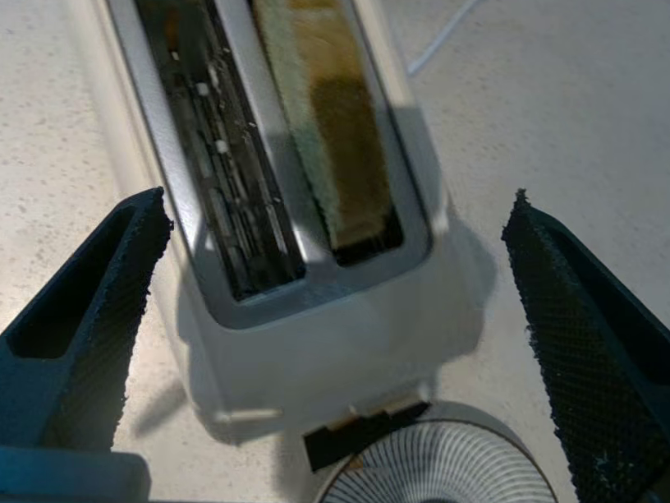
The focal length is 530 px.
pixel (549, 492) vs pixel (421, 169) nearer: Pixel (421, 169).
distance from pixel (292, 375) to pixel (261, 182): 2.9 inches.
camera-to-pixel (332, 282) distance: 8.0 inches.
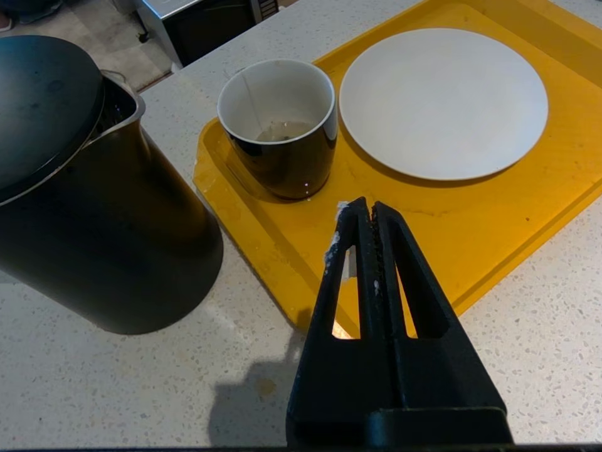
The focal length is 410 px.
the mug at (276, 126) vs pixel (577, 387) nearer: Pixel (577, 387).
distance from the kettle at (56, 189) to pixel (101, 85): 2.2 inches.
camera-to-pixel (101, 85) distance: 8.4 inches.
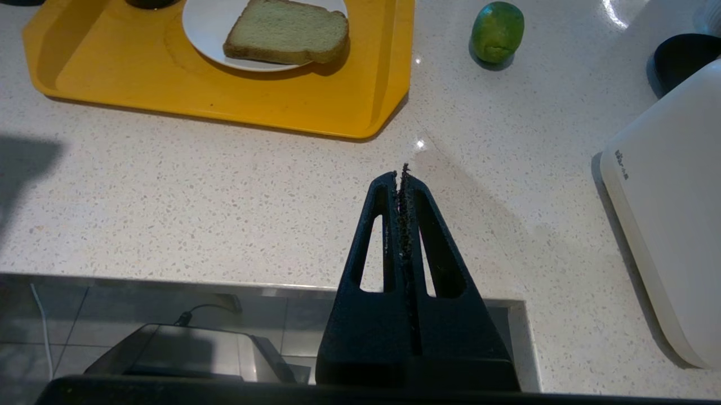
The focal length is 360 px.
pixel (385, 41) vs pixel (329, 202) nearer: Pixel (329, 202).
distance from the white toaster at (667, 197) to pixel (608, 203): 3.4 inches.
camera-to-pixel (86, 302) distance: 42.5 inches.
